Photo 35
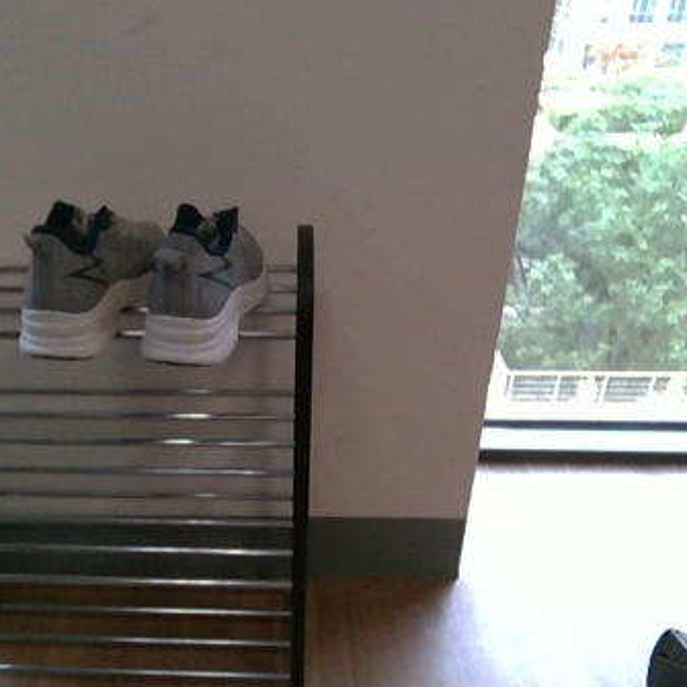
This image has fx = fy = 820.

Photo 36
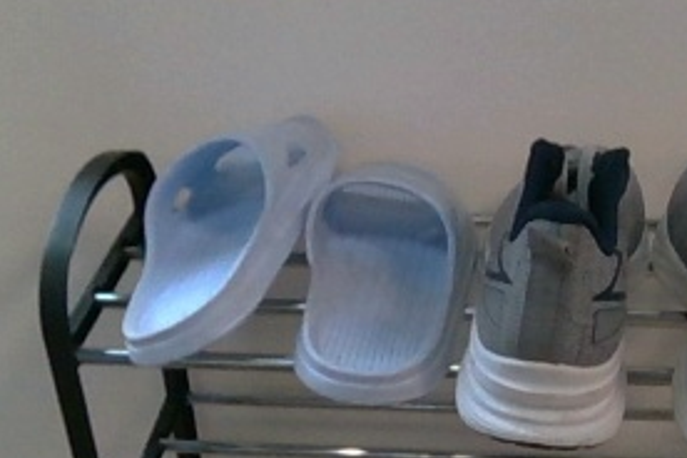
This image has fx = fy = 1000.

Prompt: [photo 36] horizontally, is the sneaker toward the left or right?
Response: Right

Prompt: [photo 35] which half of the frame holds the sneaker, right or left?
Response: Left

